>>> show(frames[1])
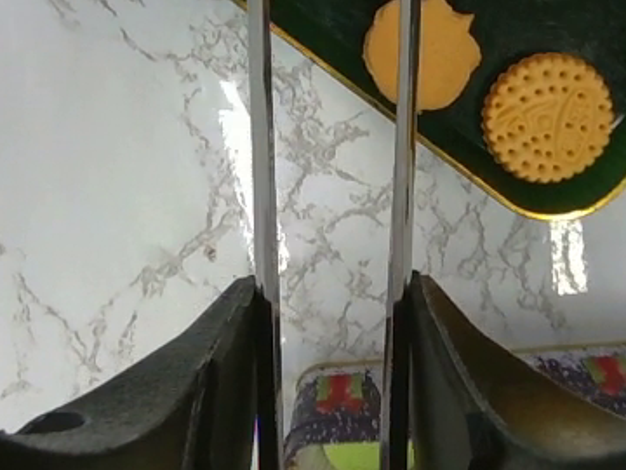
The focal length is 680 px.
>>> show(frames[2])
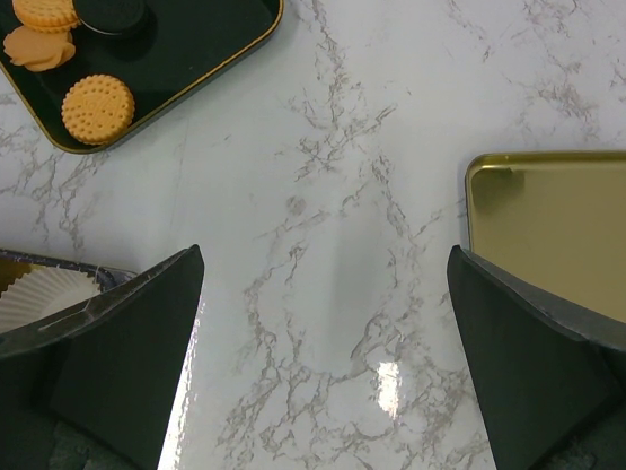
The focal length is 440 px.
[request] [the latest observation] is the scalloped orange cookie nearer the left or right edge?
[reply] left
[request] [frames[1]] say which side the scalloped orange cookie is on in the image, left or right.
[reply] right
